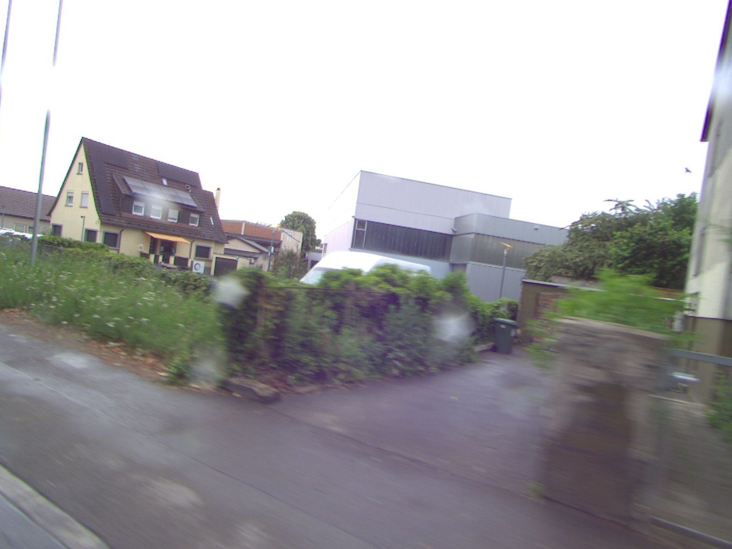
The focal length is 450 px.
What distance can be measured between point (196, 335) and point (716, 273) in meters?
10.5

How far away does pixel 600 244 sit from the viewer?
25.3 metres

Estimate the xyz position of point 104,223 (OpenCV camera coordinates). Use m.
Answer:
(-22.06, -4.08, 38.31)

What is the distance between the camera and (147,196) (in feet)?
140

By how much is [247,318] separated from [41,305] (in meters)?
5.62

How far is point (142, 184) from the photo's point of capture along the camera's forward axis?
142 ft

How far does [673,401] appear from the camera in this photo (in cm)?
311

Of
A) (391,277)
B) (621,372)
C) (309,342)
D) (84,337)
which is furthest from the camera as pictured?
(391,277)

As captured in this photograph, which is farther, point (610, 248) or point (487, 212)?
point (487, 212)

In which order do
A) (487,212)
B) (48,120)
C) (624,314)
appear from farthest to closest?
1. (487,212)
2. (48,120)
3. (624,314)

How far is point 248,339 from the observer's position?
17.9 ft

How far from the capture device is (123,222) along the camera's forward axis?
132 feet

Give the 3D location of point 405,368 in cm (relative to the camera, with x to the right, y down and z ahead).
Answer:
(68, 158, 779)

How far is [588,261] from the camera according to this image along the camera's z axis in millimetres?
24641

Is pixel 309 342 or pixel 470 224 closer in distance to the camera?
pixel 309 342

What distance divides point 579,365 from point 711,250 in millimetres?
10331

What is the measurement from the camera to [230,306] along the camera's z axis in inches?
209

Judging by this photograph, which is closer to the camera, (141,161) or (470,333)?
(470,333)

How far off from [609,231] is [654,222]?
7.53 ft

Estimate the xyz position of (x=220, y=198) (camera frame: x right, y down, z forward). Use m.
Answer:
(-17.23, -8.70, 53.94)

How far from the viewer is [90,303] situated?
331 inches

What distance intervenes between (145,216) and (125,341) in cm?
4050

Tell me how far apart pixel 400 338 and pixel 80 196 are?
4226cm
